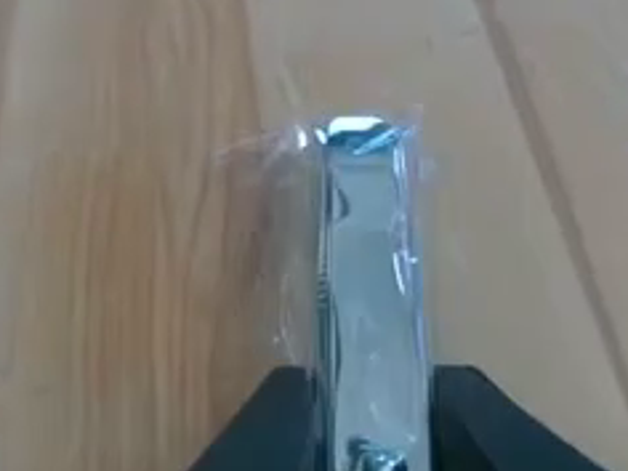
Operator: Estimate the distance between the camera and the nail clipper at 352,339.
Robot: 10.5 centimeters
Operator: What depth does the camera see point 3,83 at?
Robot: 13.7 centimeters
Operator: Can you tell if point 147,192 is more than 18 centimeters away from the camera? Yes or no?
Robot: no
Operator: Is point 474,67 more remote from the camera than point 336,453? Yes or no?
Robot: yes
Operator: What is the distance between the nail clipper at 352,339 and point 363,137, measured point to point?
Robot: 3.7 centimeters
